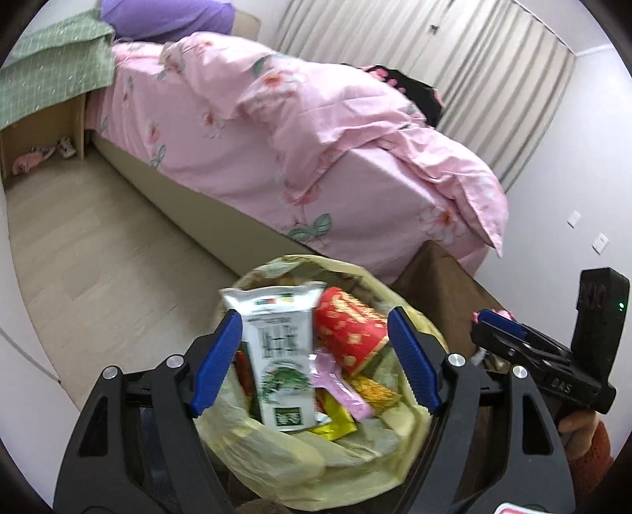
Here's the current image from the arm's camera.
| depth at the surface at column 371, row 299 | 277 millimeters. |
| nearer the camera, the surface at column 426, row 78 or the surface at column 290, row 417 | The surface at column 290, row 417. |
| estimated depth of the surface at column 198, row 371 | 69 millimeters. |
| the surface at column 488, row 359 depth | 249 millimeters. |
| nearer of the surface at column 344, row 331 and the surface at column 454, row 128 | The surface at column 344, row 331. |
